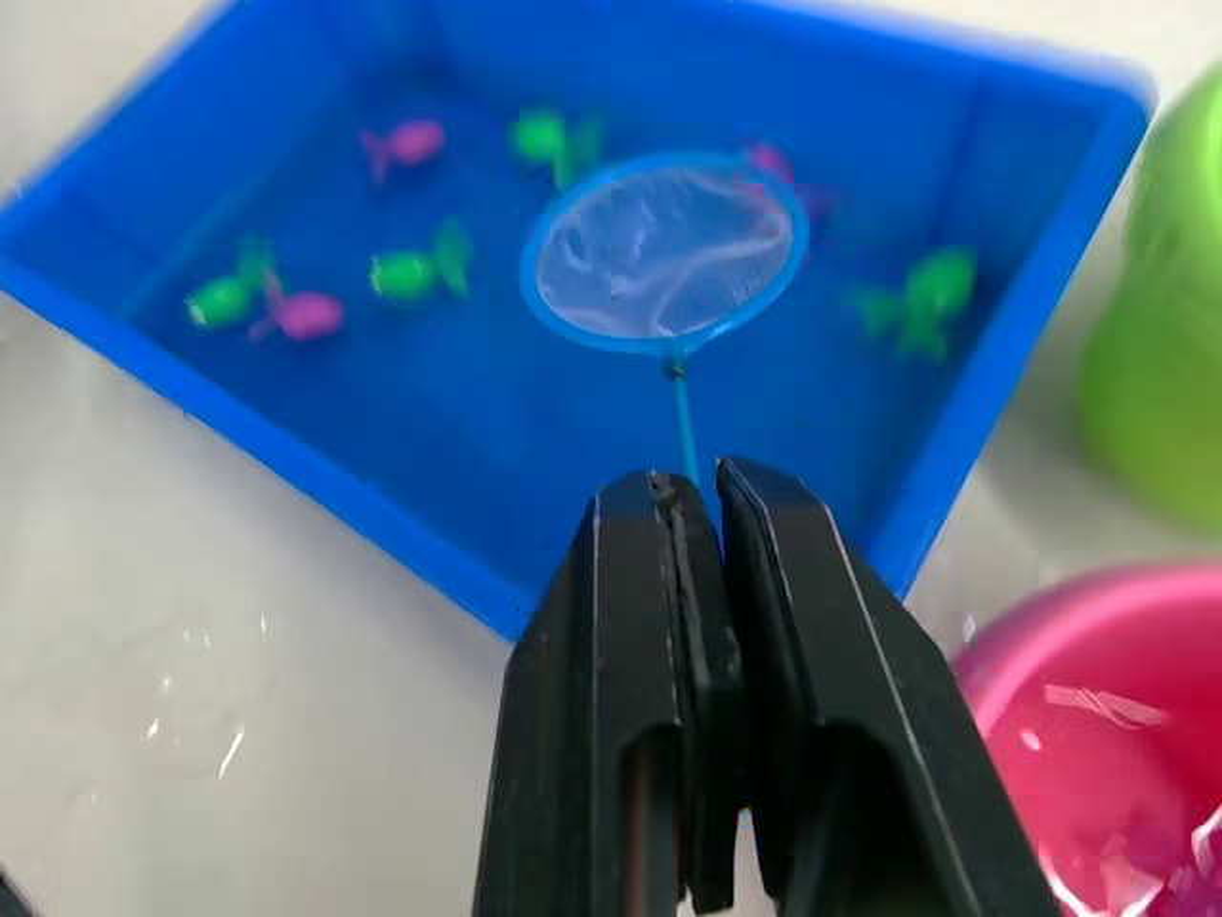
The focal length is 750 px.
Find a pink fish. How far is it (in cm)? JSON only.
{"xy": [413, 142], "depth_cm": 29.6}
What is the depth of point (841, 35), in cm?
20.8
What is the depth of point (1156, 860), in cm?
16.6
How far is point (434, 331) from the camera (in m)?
0.258
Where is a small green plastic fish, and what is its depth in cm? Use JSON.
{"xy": [936, 297], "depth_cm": 22.1}
